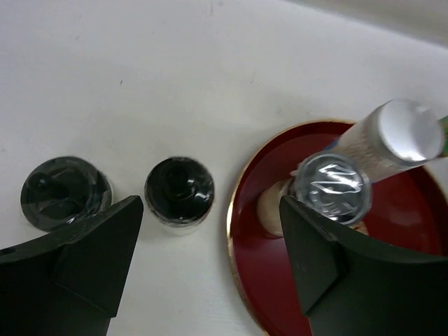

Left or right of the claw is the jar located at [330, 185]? Right.
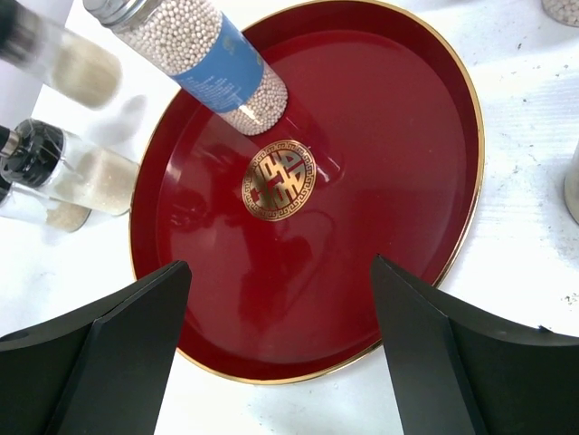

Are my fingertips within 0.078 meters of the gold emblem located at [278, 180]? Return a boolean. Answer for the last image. False
